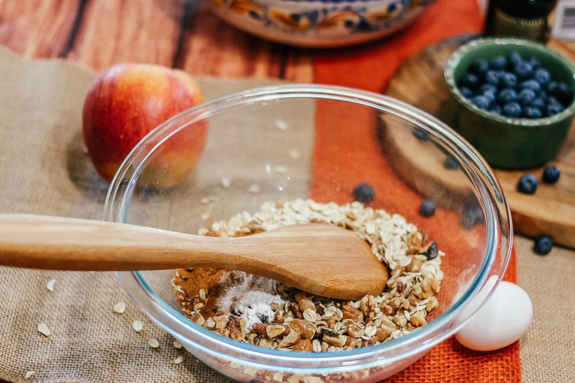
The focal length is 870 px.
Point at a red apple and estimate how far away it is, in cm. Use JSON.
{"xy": [137, 116], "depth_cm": 57.8}
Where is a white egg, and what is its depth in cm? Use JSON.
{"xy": [498, 319], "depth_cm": 50.7}
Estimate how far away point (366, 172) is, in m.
0.585
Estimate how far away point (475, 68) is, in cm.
64.2
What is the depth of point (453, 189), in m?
0.542
